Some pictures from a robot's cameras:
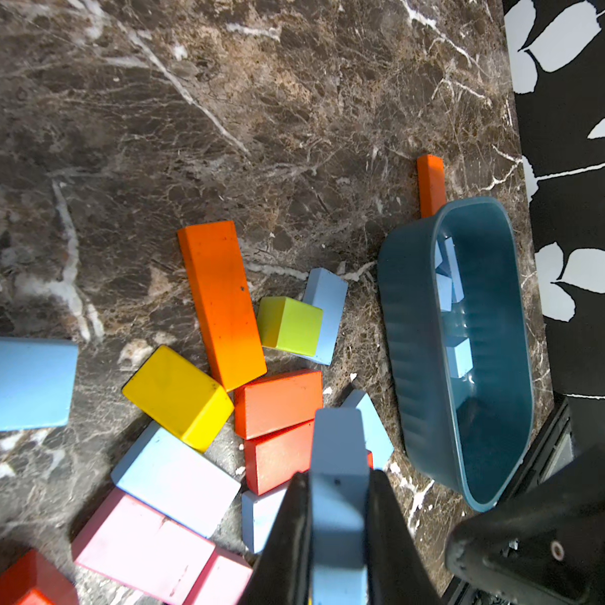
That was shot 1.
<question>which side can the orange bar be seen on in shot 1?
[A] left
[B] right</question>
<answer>A</answer>
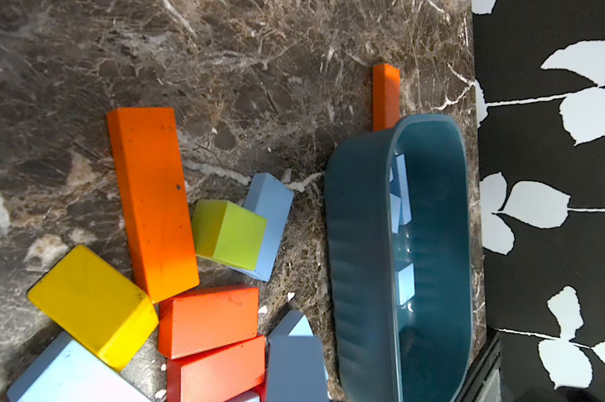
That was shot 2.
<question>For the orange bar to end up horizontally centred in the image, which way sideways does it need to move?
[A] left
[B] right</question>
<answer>B</answer>
